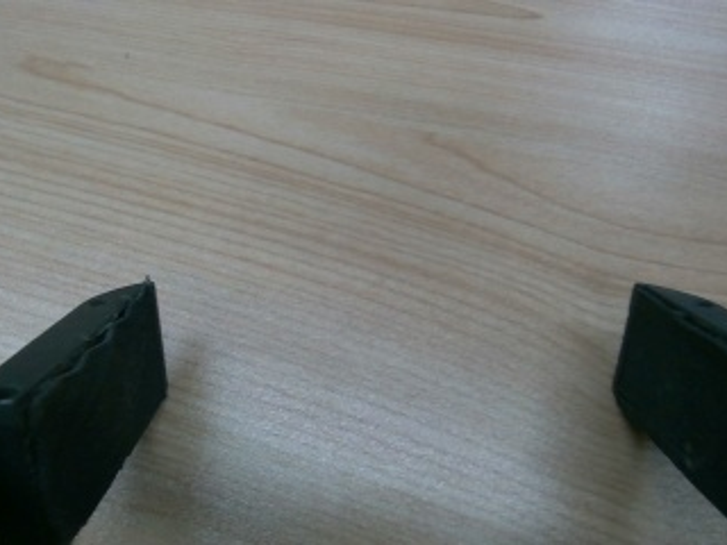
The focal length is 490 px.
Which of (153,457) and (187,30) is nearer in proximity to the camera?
(153,457)

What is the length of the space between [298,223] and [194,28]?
0.078 meters

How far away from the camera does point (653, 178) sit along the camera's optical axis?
12.5 centimetres

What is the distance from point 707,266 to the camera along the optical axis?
11.4cm

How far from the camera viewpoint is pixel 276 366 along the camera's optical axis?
0.099 meters

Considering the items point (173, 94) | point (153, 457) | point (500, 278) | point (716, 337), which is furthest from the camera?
point (173, 94)

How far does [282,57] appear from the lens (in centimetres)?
14.2

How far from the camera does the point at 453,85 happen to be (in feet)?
0.454

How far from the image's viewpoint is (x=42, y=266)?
0.108 metres

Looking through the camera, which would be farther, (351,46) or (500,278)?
(351,46)

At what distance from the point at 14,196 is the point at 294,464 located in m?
0.094

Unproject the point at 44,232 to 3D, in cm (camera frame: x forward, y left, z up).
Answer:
(11.2, 7.5, 0.9)

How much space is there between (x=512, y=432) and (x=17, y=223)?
12.0cm

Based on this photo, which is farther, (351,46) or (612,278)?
(351,46)

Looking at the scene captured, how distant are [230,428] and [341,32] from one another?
0.382ft

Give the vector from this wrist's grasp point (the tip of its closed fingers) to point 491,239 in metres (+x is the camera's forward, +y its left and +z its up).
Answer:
(0.002, -0.025, 0.016)

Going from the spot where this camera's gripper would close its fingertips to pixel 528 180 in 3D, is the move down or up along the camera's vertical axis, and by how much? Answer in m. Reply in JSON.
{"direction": "up", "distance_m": 0.031}

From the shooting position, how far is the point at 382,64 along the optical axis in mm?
141

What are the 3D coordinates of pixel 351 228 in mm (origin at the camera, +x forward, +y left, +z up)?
(115, 3, 10)

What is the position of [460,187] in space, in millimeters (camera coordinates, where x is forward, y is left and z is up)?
(122, -24, 21)

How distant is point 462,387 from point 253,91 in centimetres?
9.5

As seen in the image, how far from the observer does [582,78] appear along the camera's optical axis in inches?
5.55

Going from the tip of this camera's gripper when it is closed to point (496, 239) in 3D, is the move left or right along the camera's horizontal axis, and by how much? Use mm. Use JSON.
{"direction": "right", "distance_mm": 26}

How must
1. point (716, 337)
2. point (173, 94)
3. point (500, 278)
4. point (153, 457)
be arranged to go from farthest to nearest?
point (173, 94)
point (500, 278)
point (153, 457)
point (716, 337)

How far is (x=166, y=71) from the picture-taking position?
0.452ft

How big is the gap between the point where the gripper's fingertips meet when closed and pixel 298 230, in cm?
2.7

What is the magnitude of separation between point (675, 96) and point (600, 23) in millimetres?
34
